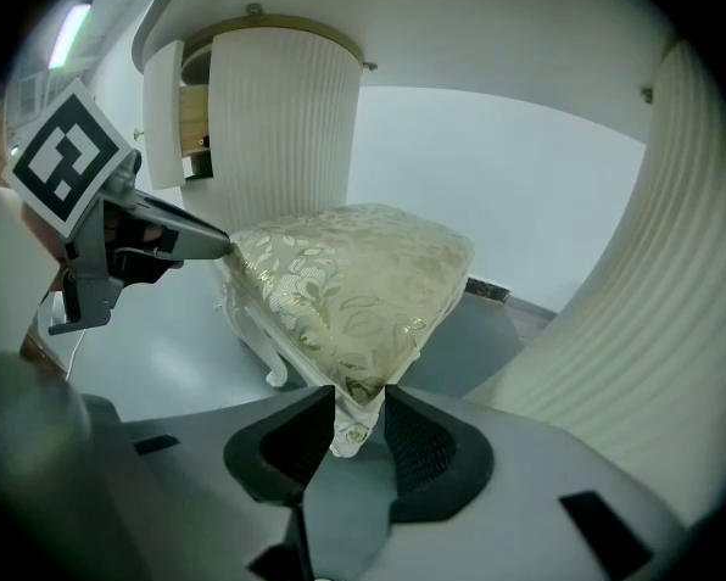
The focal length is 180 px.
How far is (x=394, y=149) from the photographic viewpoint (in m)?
0.680

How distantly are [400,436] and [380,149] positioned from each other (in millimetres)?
926

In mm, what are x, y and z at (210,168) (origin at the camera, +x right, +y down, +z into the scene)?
(-259, -211, 228)

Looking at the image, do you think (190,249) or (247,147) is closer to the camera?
(190,249)

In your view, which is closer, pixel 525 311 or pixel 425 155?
pixel 425 155

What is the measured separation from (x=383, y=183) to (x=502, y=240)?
0.657 metres

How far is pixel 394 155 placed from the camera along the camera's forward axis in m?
0.698

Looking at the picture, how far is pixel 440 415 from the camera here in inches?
2.58

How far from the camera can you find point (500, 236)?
0.789m

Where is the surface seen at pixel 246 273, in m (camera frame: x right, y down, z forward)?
(-0.101, -0.015, 0.145)

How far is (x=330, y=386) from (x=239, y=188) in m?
0.356

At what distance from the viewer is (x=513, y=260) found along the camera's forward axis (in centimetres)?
83.4

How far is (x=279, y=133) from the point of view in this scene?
237mm

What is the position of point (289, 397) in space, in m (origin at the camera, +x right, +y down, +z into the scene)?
(-0.038, 0.055, 0.082)

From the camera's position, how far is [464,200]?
740 mm

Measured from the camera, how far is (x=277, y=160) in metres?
0.264

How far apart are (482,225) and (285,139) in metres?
0.893

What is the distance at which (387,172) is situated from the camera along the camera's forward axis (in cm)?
75.2

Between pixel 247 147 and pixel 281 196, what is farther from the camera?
pixel 281 196

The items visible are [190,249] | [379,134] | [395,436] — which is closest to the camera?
[395,436]

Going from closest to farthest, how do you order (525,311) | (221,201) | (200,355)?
(221,201), (200,355), (525,311)

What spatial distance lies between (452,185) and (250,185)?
793 millimetres

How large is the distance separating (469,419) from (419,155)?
90.1cm
